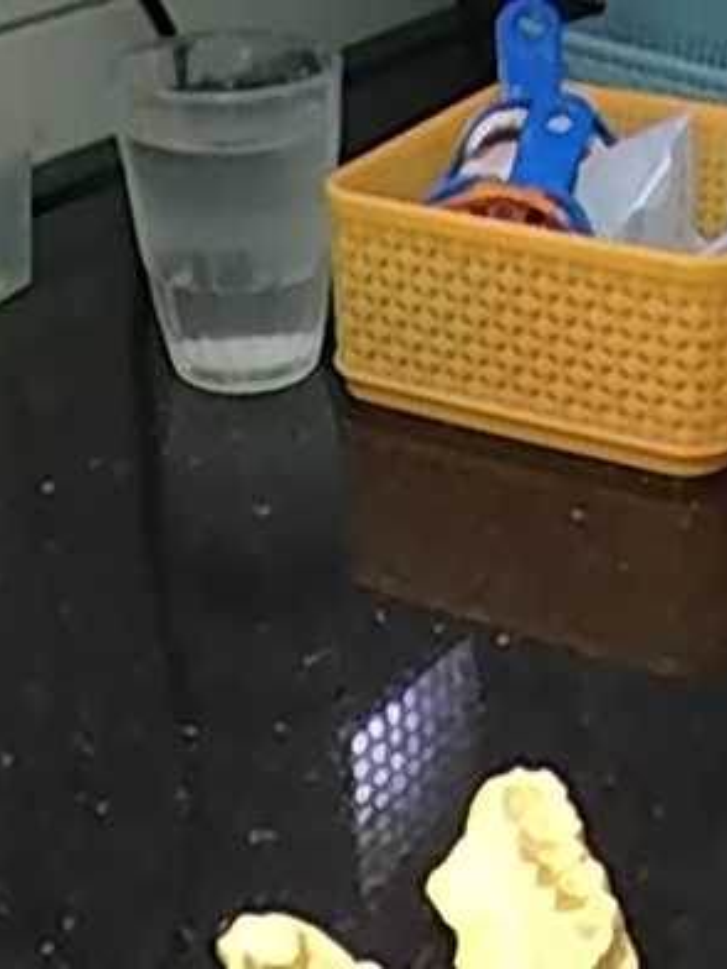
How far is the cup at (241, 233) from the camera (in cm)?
51.3
